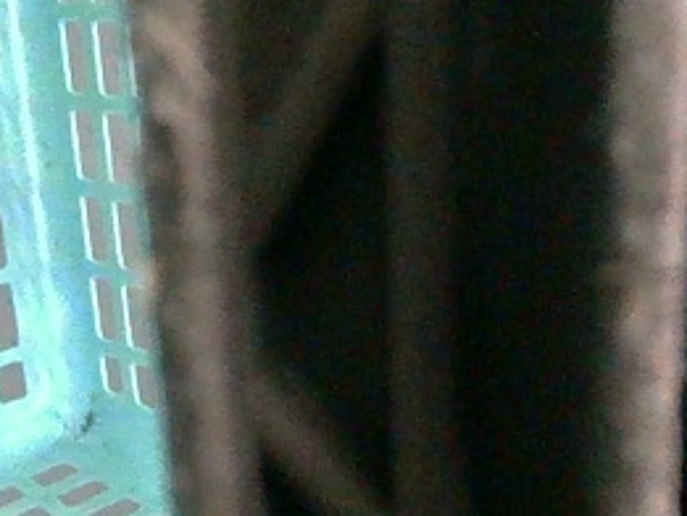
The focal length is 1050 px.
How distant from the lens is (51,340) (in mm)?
346

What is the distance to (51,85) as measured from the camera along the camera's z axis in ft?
1.057

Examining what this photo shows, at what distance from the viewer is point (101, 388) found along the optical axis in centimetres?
35.2

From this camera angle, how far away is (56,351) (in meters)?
0.348

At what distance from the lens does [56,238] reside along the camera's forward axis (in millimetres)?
337

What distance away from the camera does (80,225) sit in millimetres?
336
